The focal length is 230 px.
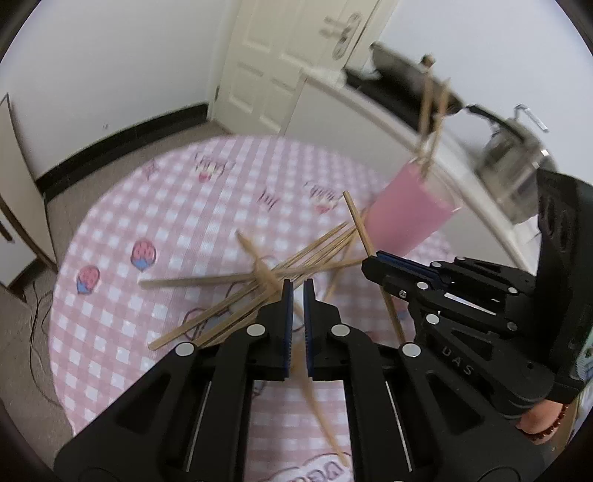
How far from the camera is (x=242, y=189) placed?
262 mm

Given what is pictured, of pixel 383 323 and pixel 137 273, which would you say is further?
pixel 383 323

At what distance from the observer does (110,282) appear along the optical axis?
5.80 inches

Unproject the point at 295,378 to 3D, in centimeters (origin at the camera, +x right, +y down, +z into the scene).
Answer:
(-0.3, 12.4, 16.1)

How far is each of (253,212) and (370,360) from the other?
0.208 m

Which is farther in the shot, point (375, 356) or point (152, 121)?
point (152, 121)

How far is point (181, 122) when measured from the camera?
1366 mm

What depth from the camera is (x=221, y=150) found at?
0.291m

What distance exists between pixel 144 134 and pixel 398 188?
5.222ft

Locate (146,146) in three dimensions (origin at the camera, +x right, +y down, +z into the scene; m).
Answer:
(-0.969, -0.522, 1.159)

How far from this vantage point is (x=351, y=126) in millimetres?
483

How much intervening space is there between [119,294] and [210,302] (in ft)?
0.279

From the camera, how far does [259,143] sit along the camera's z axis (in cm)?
32.8

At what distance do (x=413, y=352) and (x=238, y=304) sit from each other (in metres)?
0.153

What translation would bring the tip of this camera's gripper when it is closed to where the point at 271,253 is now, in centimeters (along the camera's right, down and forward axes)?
(-2.6, -1.1, 9.5)

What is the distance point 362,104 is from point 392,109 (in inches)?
3.08

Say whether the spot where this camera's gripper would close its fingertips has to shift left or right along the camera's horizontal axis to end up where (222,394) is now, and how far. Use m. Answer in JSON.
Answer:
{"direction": "left", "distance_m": 0.020}

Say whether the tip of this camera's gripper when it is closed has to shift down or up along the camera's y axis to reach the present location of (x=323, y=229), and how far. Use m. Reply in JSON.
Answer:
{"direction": "up", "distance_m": 0.034}

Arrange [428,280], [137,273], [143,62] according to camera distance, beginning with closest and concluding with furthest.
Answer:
[428,280] < [137,273] < [143,62]

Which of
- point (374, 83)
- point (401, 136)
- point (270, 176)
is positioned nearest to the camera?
point (270, 176)

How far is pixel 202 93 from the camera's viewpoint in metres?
1.346

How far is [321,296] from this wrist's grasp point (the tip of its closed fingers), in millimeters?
93

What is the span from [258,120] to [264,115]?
0.062 m

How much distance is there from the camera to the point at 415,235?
237 mm

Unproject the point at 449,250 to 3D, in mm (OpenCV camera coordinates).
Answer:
(263, 39, 338)

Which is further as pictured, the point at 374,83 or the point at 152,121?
the point at 152,121

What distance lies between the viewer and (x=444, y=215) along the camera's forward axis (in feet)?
0.670
